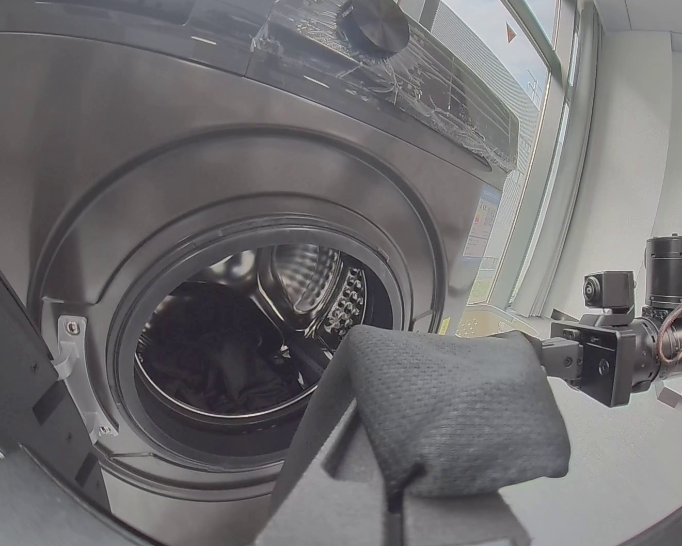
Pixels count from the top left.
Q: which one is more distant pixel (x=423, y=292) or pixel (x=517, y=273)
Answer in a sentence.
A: Pixel (x=517, y=273) is deeper.
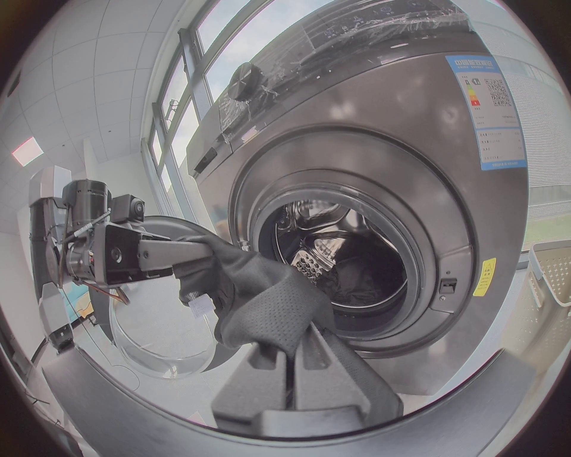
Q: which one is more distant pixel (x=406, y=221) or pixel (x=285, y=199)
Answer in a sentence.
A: Pixel (x=285, y=199) is deeper.
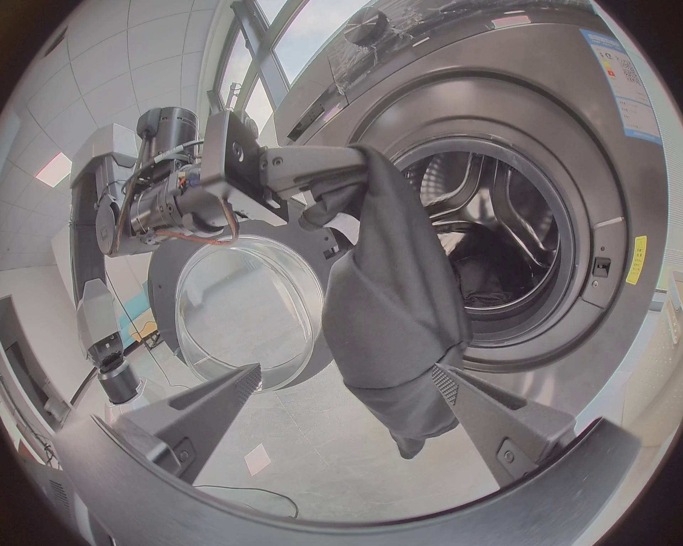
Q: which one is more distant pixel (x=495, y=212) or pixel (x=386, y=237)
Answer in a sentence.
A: Pixel (x=495, y=212) is deeper.
